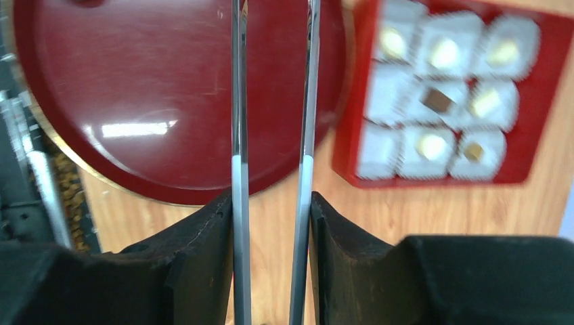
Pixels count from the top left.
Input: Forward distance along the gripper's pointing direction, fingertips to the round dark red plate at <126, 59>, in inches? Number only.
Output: 6.6
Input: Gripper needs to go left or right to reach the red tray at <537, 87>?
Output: right
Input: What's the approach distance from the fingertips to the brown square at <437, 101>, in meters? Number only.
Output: 0.202
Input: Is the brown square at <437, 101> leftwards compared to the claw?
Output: No
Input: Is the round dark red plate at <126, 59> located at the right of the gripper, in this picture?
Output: No
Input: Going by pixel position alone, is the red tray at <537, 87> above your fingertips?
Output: Yes
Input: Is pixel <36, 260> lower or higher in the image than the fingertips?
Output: Lower
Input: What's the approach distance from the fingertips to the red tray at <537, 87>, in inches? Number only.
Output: 8.6
